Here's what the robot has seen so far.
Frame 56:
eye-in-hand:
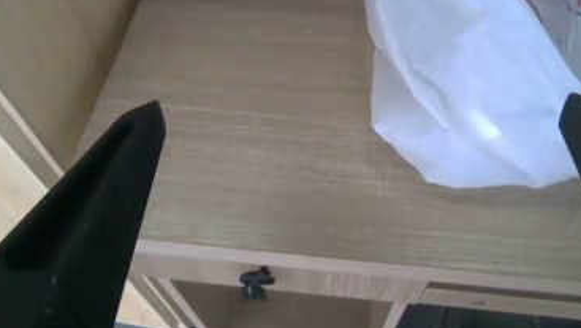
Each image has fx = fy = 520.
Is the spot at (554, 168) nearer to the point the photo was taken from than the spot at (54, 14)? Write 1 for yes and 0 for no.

1

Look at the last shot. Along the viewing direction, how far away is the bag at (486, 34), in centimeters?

approx. 36.7cm

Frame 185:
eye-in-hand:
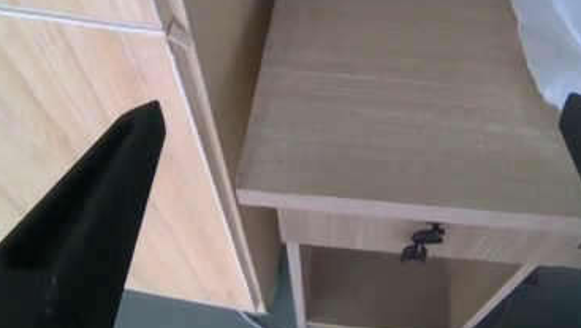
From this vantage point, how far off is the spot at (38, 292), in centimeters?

approx. 8.1cm

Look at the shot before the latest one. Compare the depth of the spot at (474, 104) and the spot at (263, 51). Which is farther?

the spot at (263, 51)

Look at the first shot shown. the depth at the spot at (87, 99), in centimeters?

approx. 51.8cm

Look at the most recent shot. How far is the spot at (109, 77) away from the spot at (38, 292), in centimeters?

approx. 37.6cm

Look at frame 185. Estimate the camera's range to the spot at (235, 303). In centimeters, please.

approx. 95.9cm

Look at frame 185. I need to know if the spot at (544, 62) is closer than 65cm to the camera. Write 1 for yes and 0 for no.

1

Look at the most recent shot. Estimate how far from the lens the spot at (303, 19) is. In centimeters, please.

approx. 52.2cm

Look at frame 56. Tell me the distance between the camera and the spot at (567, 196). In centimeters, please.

approx. 42.1cm

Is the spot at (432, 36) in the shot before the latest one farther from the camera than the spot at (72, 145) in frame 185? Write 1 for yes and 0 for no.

0

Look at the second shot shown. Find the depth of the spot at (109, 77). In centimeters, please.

approx. 42.9cm

